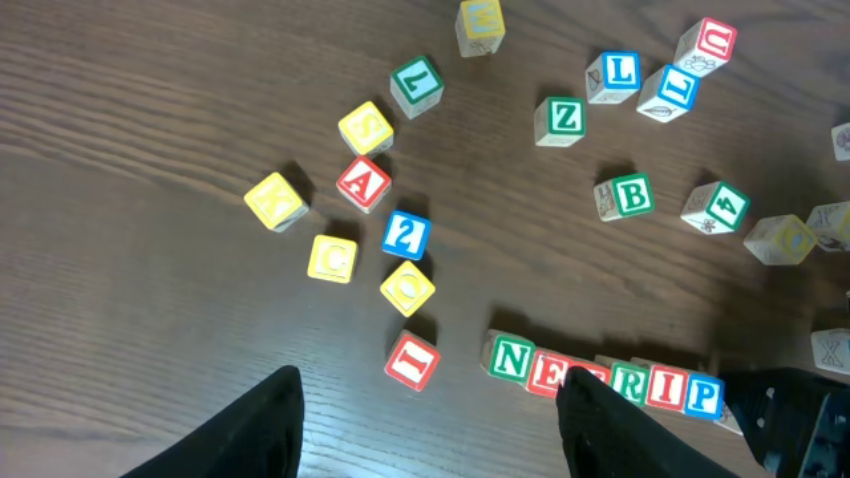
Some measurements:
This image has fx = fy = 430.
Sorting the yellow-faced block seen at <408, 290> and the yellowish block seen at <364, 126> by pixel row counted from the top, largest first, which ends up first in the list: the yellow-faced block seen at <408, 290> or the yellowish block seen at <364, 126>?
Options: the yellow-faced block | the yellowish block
the yellow-faced block

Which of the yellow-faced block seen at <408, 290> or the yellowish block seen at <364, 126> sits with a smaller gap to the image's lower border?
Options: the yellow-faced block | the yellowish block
the yellow-faced block

